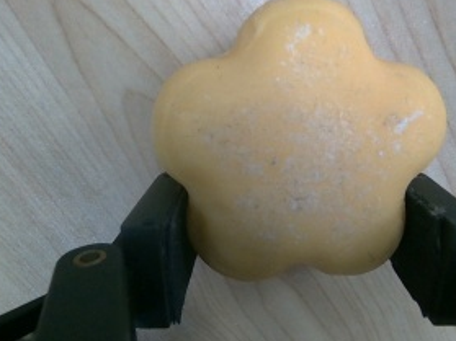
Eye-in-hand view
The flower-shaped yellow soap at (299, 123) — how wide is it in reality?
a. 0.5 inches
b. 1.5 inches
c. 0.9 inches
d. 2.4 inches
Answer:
d
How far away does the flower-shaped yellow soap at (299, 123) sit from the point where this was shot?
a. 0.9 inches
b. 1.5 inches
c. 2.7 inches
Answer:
c
